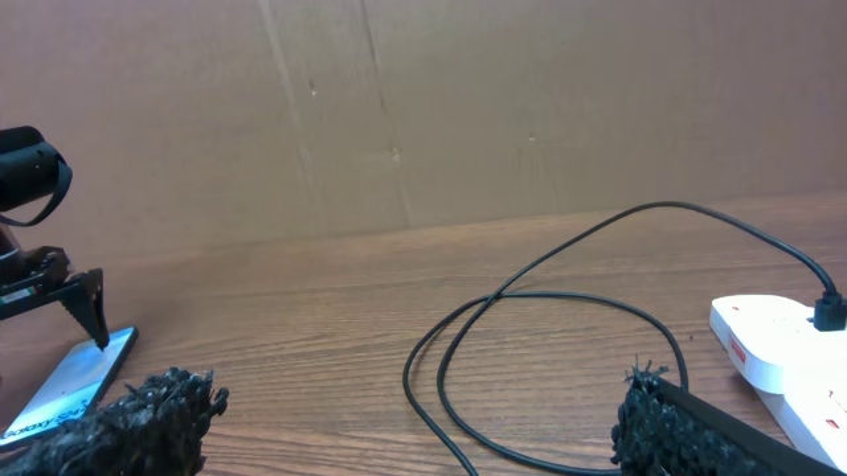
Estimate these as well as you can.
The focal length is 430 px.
Determine the left-right offset of the power strip from the fingertips. Report lengths in inches. Leave out the unit. Positive means right.
+8.7

Please find the distance between the connector and the gripper's fingertips. Report lengths in inches. Leave out the unit.
11.3

With 9 in more along my pointing direction, would I still be short of the power strip?
No

